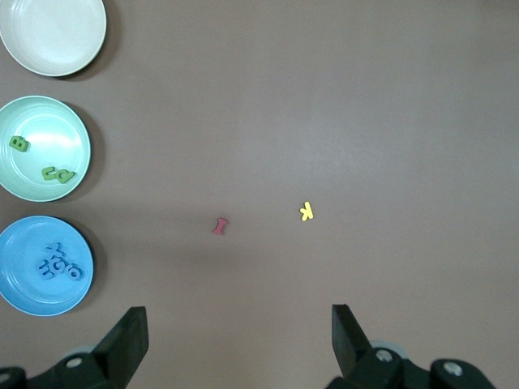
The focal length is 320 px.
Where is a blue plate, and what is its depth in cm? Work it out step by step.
Location: (45, 257)
Edge pixels: (46, 216), (46, 315)
Apparent span = 315 − 216 = 99 px
Physical span ≈ 19.6 cm
Distance from the camera = focal length × physical span / apparent span = 320 × 19.6 / 99 = 63.4 cm
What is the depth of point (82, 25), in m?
0.59
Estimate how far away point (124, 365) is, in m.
0.12
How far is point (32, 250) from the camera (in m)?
0.62
